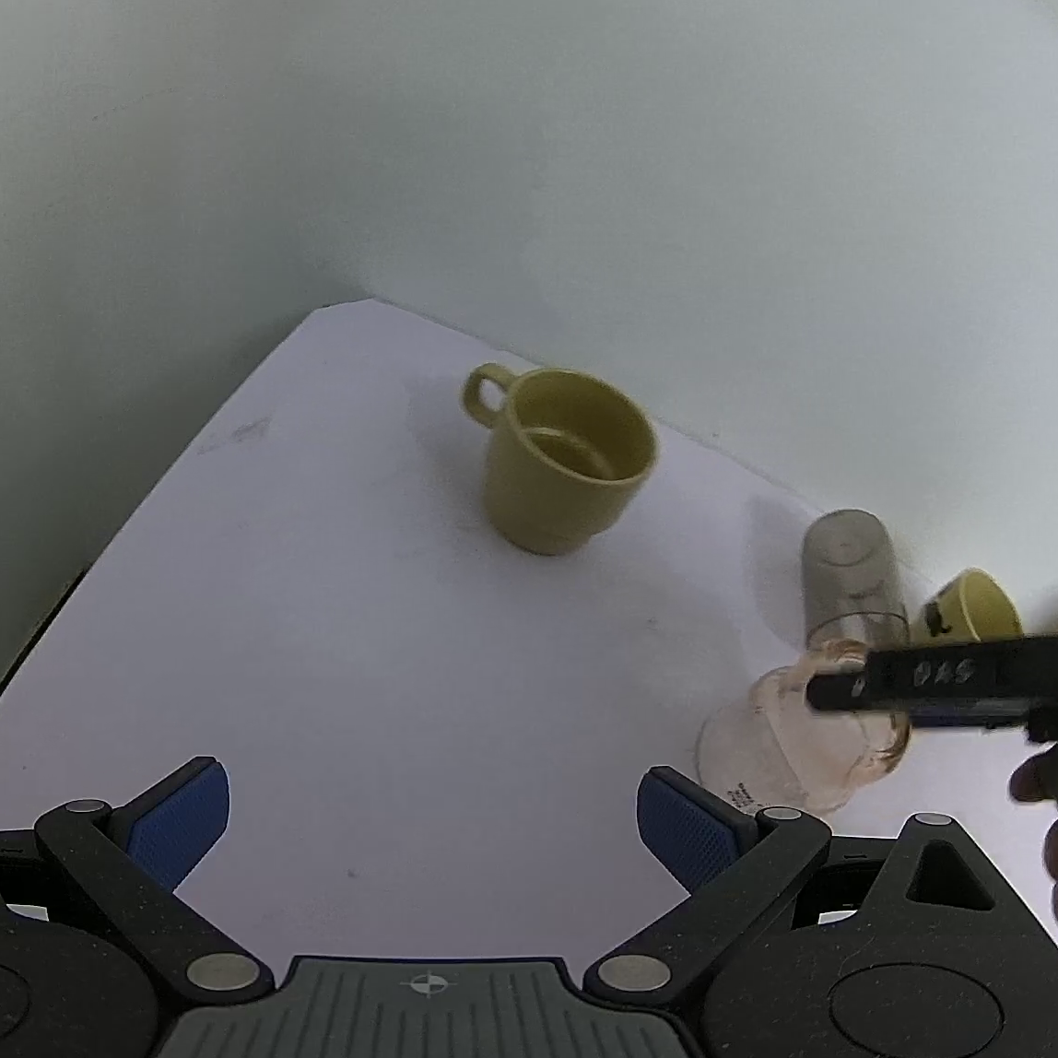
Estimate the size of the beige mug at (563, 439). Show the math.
Physical size ≈ 10.7 cm
Endpoints: (548, 369), (585, 542)
Size in pixels = √((585 - 548)² + (542 - 369)²) = 177 px
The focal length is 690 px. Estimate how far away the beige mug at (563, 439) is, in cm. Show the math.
Distance from the camera = focal length · physical size / size in pixels = 690 · 10.7 / 177 = 41.7 cm
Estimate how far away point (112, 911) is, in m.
0.068
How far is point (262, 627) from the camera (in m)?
0.365
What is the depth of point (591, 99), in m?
0.323
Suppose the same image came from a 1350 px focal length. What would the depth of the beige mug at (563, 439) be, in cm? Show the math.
Distance from the camera = focal length · physical size / size in pixels = 1350 · 10.7 / 177 = 81.6 cm
